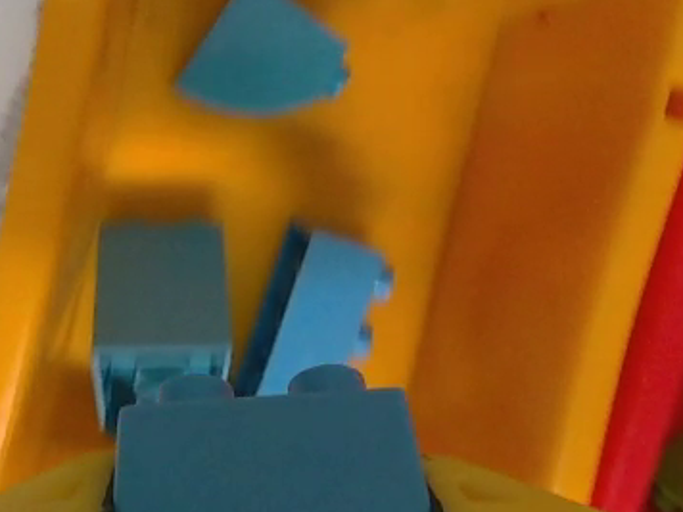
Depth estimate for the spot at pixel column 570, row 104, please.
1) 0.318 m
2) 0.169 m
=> 2) 0.169 m
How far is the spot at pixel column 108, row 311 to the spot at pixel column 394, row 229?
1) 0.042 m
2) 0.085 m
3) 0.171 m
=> 2) 0.085 m
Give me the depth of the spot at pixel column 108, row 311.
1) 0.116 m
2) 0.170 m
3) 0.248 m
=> 2) 0.170 m
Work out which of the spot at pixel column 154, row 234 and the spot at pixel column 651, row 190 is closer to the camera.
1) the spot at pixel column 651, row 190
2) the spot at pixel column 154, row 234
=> 1) the spot at pixel column 651, row 190
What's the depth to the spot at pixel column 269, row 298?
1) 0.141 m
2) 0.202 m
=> 2) 0.202 m
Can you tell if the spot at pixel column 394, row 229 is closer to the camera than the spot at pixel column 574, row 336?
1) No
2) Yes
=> 1) No
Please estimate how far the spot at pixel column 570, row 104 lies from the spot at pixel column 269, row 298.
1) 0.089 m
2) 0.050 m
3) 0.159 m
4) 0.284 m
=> 1) 0.089 m
